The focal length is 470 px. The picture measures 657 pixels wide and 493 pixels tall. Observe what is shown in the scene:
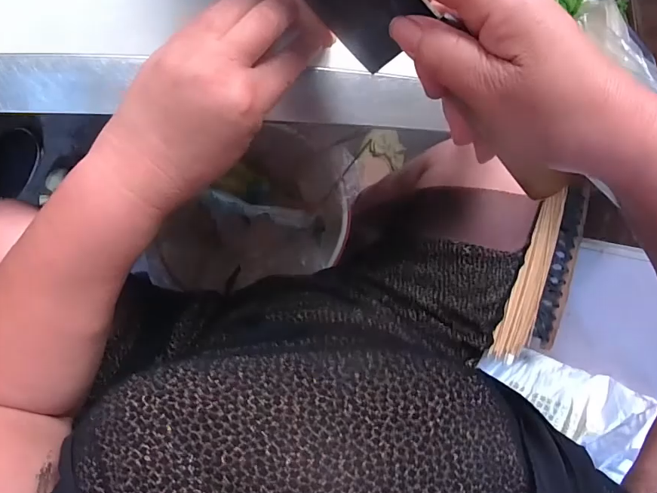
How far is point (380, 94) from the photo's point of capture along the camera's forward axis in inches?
12.16

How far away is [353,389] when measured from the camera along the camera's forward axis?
0.813 feet

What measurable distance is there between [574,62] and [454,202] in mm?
321

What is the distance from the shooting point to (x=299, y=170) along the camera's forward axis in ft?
2.161

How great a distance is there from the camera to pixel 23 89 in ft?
0.752

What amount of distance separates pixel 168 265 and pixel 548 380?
2.462 ft

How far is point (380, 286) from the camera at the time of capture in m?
0.488

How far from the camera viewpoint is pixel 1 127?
0.640 metres

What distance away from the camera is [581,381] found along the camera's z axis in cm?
80.3

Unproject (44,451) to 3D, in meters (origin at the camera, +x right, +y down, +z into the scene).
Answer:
(-0.154, 0.126, 0.211)

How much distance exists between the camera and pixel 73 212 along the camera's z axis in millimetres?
220

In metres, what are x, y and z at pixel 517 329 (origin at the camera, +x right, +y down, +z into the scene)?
(0.342, 0.161, 0.787)

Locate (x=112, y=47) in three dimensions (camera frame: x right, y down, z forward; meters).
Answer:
(-0.132, -0.118, 0.242)

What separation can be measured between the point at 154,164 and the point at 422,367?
7.32 inches

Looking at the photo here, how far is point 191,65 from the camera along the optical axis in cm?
21.1
